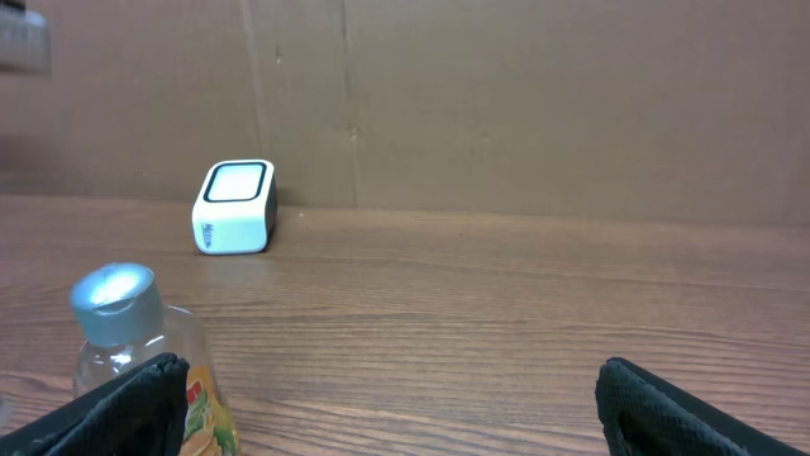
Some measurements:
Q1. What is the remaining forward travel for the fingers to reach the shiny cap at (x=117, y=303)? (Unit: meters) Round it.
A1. 0.07m

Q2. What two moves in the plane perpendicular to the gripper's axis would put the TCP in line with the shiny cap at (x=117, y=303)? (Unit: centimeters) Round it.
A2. 12cm to the left and 3cm down

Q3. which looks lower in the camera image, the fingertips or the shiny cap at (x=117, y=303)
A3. the fingertips

